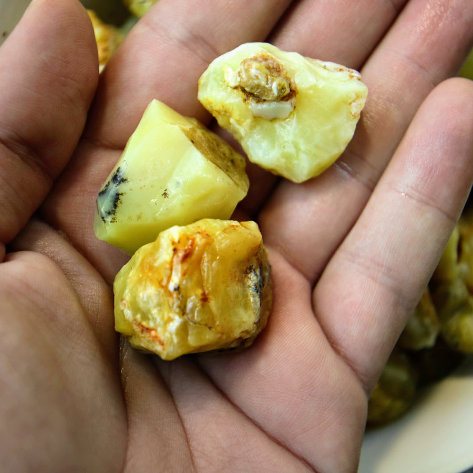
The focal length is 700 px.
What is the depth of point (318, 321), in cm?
12.6
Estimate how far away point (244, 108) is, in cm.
12.5
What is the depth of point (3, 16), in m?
0.148
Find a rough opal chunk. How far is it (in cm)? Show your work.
Position in the image: (285, 107)
Opposite edges: (203, 74), (352, 134)
Apparent span = √((352 - 203)² + (134 - 74)²) = 161 px
Actual span ≈ 2.9 cm
Distance = focal length · actual span / apparent span = 700 · 2.9 / 161 = 12.6 cm
